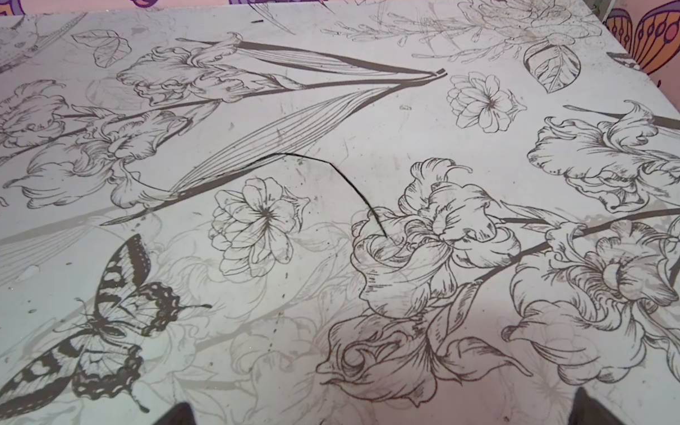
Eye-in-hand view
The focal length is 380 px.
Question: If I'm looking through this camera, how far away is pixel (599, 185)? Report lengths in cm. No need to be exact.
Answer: 21

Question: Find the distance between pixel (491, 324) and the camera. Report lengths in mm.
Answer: 173

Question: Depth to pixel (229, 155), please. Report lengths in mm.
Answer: 253

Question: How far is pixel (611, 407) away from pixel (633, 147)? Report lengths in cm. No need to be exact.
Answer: 16

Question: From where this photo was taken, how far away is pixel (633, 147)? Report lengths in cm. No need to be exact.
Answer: 23

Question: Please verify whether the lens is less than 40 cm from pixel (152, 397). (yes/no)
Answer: Yes.

